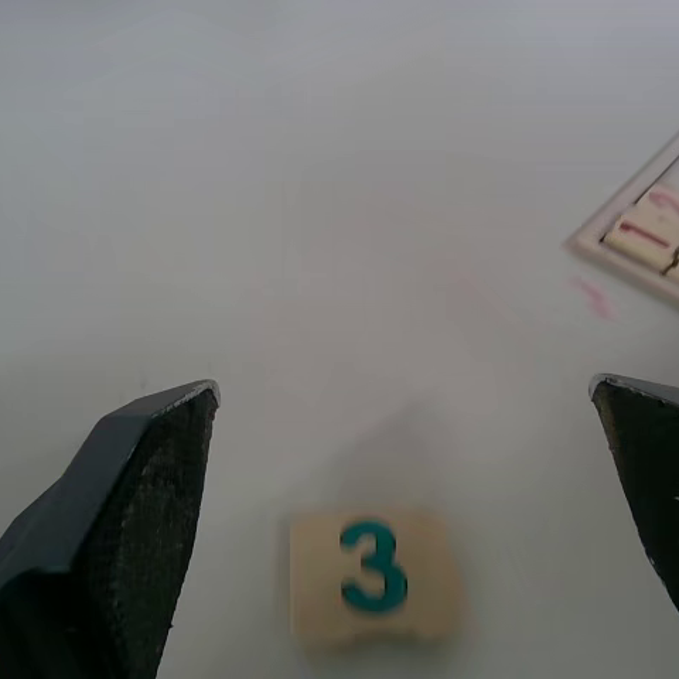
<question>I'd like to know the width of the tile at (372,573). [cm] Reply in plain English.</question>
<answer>The real width of the tile at (372,573) is roughly 2.6 centimeters.</answer>
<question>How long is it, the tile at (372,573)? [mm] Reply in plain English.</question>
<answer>At its longest, the tile at (372,573) measures roughly 37 millimeters.</answer>
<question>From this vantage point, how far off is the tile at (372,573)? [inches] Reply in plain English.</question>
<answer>The distance between the lens and the tile at (372,573) is 4.7 inches.</answer>
